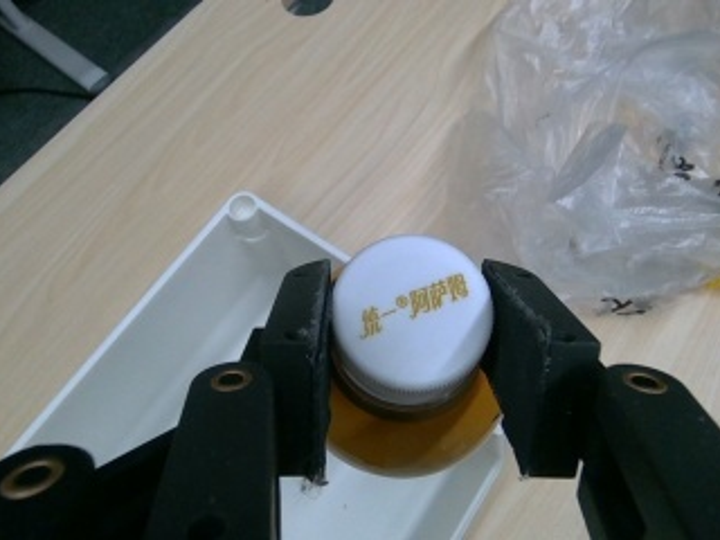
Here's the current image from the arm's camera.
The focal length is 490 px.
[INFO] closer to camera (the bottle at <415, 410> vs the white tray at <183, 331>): The bottle
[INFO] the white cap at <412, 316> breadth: 2.9 cm
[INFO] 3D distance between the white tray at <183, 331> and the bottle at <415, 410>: 25.0 cm
